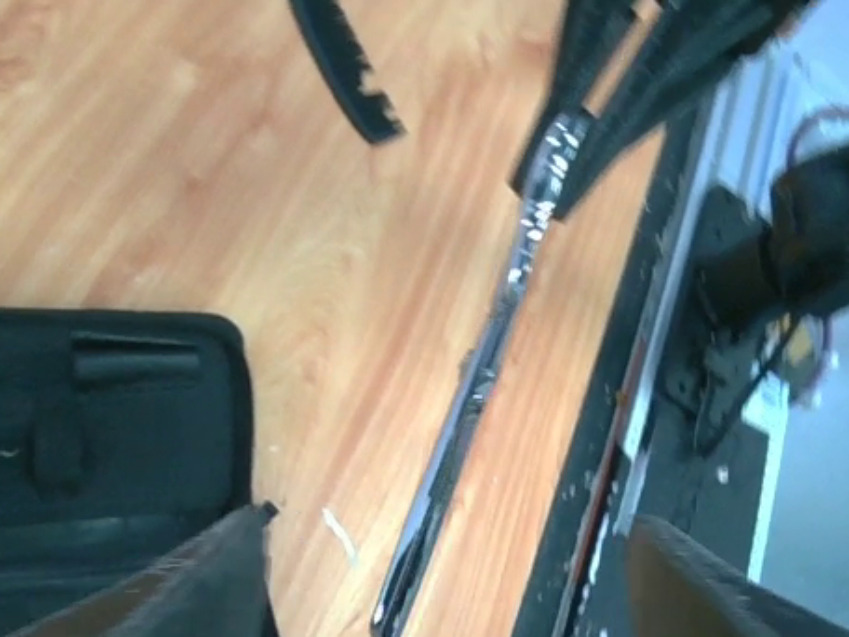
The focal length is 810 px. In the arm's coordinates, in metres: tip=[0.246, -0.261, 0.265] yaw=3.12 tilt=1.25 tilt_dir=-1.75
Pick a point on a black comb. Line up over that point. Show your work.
Black comb: pixel (347, 88)
Where the gripper would land: (209, 628)
Error right in the picture ≈ 0.048 m
Error up in the picture ≈ 0.317 m
Picture right, in the arm's axes = (cos(yaw), sin(yaw)) = (cos(3.12), sin(3.12)) = (-1.000, 0.022)
Picture up, in the arm's axes = (-sin(yaw), cos(yaw)) = (-0.022, -1.000)
Move = error right × picture right + error up × picture up = 0.048 × (-1.000, 0.022) + 0.317 × (-0.022, -1.000) = (-0.055, -0.316) m
Target = tip + move = (0.246, -0.261) + (-0.055, -0.316) = (0.191, -0.577) m
Length of the move = √((-0.055)² + (-0.316)²) = 0.321 m
Lined up to begin with (within 0.02 m)? 0.321 ≥ 0.02, so no
